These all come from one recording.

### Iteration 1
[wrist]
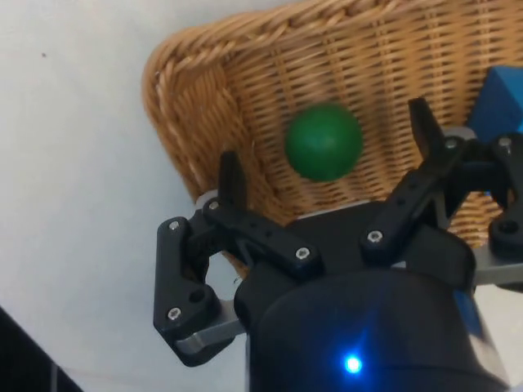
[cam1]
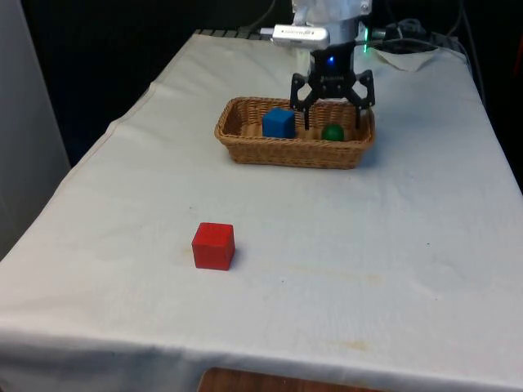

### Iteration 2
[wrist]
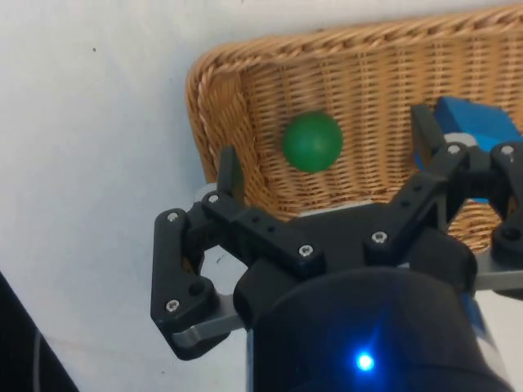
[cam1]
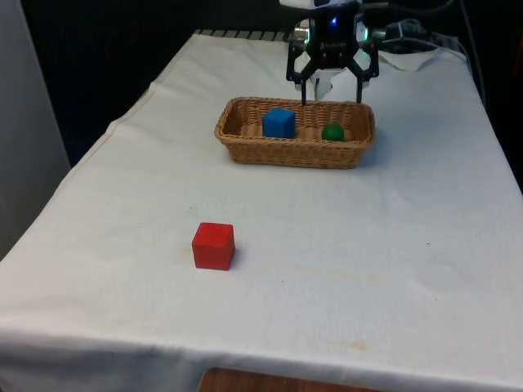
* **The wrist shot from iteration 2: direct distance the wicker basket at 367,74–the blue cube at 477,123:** 81 mm
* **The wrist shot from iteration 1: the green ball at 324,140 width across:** 42 mm
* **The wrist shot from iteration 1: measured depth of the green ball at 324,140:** 258 mm
